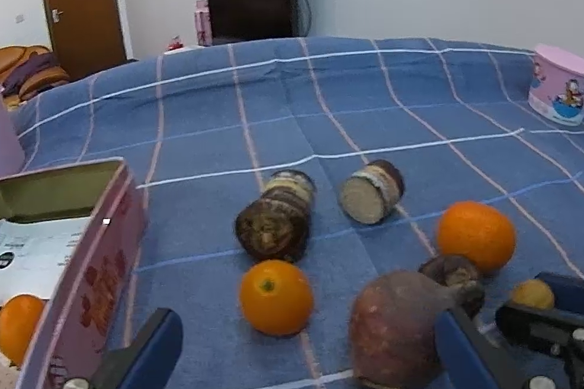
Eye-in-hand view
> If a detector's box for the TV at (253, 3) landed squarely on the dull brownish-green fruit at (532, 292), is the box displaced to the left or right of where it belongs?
right
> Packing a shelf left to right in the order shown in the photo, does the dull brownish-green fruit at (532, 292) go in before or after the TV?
after
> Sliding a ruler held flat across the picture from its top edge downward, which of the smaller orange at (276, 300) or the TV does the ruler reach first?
the TV
